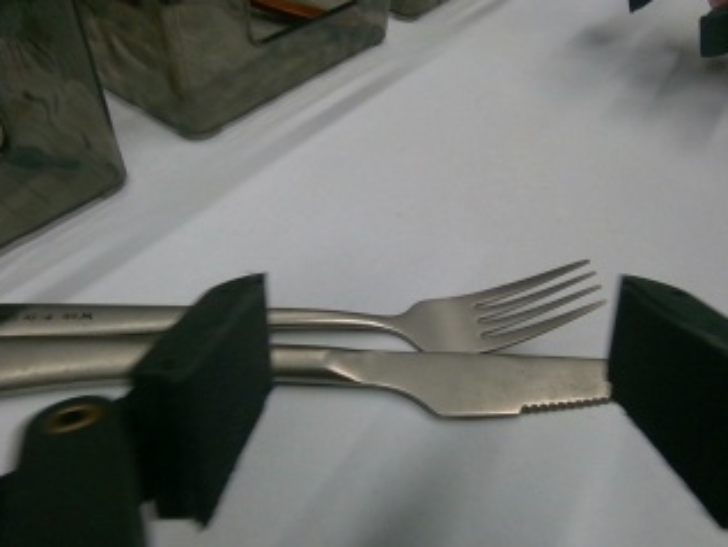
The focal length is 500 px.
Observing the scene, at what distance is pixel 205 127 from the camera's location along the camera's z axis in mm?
218

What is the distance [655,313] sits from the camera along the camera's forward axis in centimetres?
7.9

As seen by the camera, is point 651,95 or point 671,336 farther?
point 651,95

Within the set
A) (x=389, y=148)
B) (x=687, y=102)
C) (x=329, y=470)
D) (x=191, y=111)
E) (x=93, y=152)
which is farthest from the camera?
(x=687, y=102)

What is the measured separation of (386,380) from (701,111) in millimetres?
271

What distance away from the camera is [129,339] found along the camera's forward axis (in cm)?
15.2

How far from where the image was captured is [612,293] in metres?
0.19

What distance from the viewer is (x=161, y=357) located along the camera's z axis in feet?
0.23

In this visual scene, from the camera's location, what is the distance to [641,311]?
82 mm

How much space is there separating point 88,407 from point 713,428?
0.09 meters

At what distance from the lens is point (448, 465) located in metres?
0.14

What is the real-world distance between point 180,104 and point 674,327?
0.652ft

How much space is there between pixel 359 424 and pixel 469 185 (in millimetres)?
122

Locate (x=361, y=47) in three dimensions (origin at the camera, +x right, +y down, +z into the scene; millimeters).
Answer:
(-1, -128, 282)

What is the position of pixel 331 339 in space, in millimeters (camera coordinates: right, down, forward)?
(-10, 21, 162)

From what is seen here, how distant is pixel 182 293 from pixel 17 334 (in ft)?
0.15

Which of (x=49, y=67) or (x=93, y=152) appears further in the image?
(x=93, y=152)

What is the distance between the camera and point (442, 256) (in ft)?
0.62

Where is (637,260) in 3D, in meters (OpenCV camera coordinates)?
(0.113, -0.005, 0.198)

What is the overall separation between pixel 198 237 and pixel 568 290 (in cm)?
13.9

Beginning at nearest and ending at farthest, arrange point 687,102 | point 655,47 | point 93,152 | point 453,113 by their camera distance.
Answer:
point 93,152, point 453,113, point 687,102, point 655,47

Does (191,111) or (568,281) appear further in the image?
(191,111)

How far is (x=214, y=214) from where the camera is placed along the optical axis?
0.19 m
